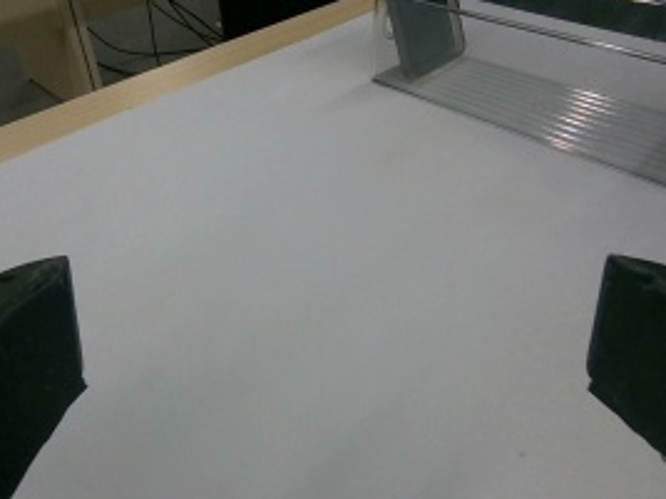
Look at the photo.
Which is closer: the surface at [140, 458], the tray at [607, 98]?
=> The surface at [140, 458]
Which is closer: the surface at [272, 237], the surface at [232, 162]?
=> The surface at [272, 237]
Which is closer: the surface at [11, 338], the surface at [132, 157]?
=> The surface at [11, 338]
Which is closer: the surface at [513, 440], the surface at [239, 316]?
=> The surface at [513, 440]
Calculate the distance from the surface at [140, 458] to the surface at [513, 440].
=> Approx. 14.6cm
